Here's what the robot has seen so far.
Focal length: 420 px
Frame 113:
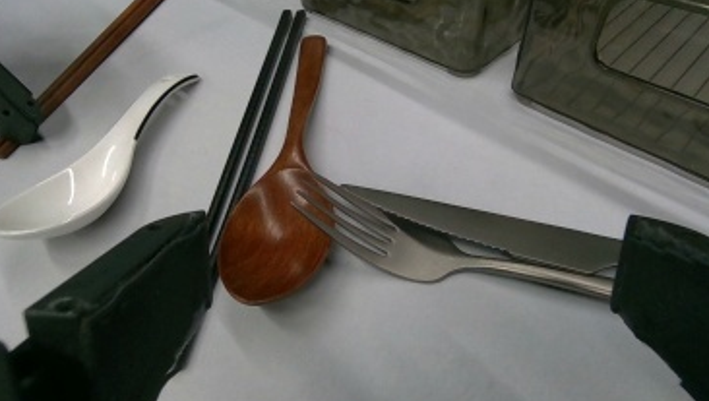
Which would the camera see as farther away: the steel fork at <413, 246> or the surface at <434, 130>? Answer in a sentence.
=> The surface at <434, 130> is the more distant one.
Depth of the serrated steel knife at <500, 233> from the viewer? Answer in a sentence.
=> It's about 6.0 in away.
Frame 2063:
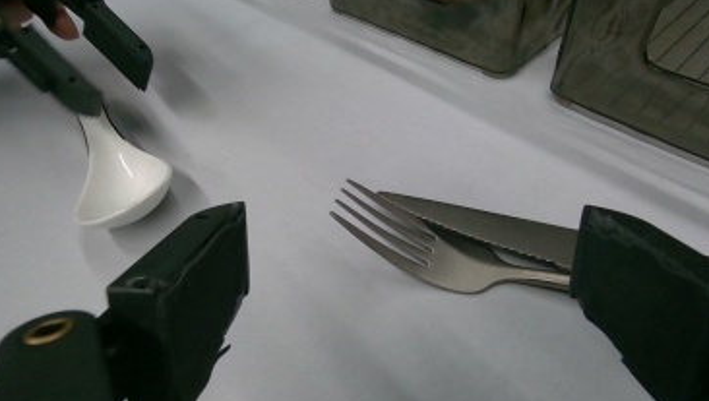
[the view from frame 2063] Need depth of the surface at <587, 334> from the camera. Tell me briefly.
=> 5.1 in or so.
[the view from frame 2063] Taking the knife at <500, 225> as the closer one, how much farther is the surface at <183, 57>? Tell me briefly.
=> Around 5.3 in deeper.
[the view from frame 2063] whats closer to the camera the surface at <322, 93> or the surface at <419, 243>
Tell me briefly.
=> The surface at <419, 243>, by the look of it.
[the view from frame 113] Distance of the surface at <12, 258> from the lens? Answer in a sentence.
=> It's 7.1 in away.
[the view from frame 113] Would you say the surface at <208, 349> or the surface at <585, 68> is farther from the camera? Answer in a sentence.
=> I'd go with the surface at <585, 68>.
